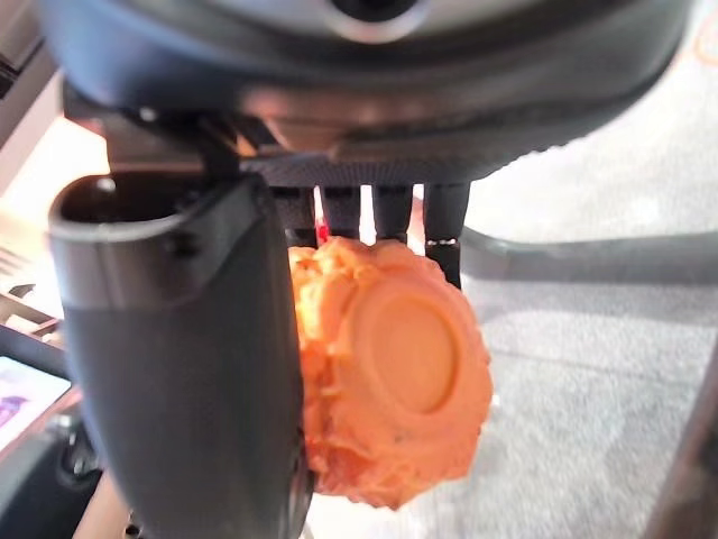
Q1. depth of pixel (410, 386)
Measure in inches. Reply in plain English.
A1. Pixel (410, 386) lies at roughly 4.0 inches from the camera.

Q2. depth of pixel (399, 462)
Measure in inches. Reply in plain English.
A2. Pixel (399, 462) lies at roughly 4.1 inches from the camera.

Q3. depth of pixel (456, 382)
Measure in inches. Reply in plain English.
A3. Pixel (456, 382) lies at roughly 4.3 inches from the camera.

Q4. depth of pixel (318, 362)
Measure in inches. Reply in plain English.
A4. Pixel (318, 362) lies at roughly 3.7 inches from the camera.

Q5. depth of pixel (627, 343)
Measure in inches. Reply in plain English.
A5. Pixel (627, 343) lies at roughly 18.2 inches from the camera.

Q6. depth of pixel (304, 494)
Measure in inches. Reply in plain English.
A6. Pixel (304, 494) lies at roughly 3.5 inches from the camera.

